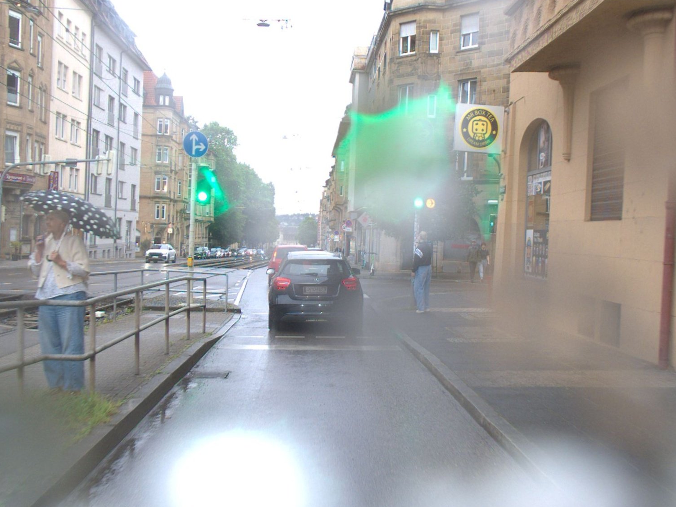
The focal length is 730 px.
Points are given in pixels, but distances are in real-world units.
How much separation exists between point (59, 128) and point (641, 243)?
166 feet

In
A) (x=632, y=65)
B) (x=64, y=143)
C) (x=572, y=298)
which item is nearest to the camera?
(x=632, y=65)

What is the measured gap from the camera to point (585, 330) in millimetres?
11753

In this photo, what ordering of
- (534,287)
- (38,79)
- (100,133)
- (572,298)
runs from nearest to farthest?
(572,298) → (534,287) → (38,79) → (100,133)

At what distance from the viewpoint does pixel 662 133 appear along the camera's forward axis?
9307mm

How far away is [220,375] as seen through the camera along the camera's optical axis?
8.81 meters

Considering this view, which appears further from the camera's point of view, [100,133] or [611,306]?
[100,133]

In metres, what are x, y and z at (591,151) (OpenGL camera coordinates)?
(4.06, 1.55, -11.70)

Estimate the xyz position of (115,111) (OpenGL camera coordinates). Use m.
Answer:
(-20.61, 12.48, -66.95)

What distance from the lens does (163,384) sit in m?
7.35

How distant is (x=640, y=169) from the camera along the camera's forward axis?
32.5 ft

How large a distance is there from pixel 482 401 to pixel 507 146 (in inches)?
403

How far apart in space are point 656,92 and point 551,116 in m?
4.24

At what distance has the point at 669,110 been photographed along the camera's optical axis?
914 cm

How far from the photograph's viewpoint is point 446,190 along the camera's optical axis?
35.3 m

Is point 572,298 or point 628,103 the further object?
point 572,298

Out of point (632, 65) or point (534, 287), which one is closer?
point (632, 65)

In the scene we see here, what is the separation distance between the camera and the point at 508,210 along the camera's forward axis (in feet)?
52.1

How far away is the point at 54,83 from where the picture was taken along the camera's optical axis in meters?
51.1

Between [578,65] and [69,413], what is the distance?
32.1 feet

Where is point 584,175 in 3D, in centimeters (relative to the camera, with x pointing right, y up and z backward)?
(401, 120, -1185)

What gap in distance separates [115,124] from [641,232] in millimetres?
63283

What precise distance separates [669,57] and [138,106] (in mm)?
72331
